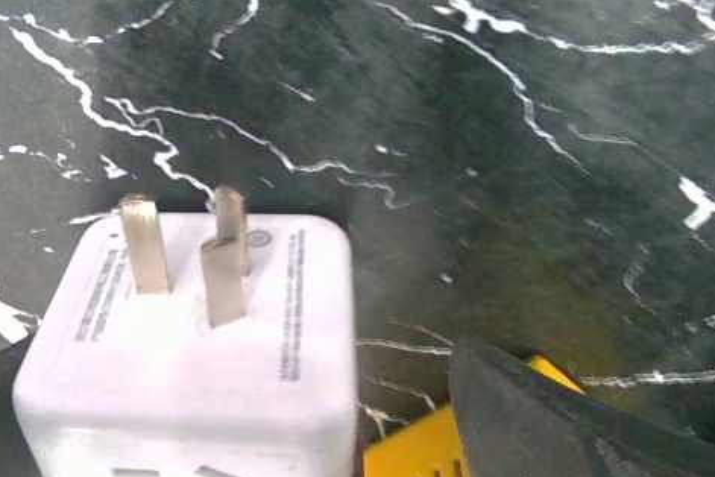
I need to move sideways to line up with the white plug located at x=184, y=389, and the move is 0.01 m to the left.
